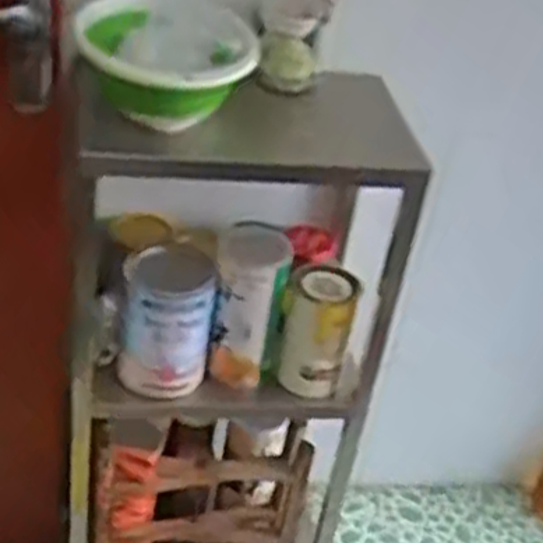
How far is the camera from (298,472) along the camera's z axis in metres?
1.503

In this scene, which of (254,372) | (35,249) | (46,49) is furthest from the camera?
(254,372)

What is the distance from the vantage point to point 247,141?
54.58 inches

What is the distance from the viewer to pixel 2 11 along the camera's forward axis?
1.053 meters

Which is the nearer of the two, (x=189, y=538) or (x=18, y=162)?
(x=18, y=162)

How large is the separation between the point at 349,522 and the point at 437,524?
15.8 cm

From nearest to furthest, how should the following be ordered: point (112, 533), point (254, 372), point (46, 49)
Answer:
point (46, 49) < point (254, 372) < point (112, 533)

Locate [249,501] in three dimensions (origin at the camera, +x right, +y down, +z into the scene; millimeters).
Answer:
(-36, 373, 1574)

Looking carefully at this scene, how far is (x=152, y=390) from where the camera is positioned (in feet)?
4.263

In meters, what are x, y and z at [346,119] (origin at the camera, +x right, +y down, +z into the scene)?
(0.092, -0.186, 1.246)

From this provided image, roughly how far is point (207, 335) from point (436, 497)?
74.8 cm

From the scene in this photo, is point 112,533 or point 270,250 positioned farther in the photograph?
point 112,533

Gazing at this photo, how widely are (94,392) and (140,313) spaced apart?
0.160m

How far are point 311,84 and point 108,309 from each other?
1.283 feet

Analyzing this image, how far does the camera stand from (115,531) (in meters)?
1.469

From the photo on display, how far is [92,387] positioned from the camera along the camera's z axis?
1310 millimetres

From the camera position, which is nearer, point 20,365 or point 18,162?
point 18,162

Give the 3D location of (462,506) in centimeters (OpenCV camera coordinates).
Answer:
(35.0, 43.0, 179.7)

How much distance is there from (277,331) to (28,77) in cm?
45.3

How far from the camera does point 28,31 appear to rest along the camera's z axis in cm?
106.5

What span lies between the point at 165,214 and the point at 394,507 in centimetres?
77.6

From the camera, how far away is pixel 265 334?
1295mm

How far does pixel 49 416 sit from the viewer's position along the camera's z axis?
54.19 inches
